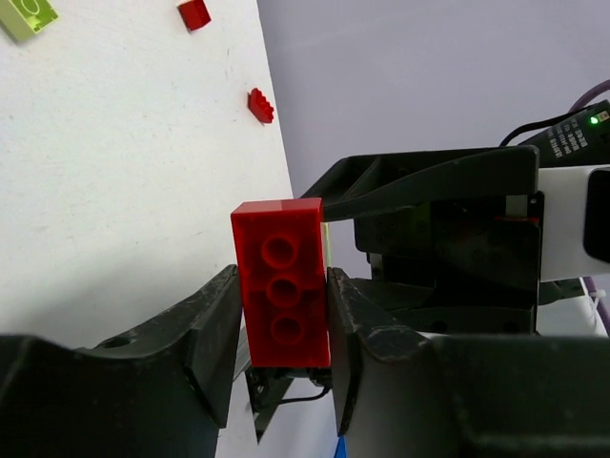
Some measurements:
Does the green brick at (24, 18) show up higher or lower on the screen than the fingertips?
Higher.
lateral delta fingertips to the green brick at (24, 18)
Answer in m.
Left 0.189 m.
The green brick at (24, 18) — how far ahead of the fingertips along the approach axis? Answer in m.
0.199 m.
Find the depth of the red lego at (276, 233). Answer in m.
0.132 m.
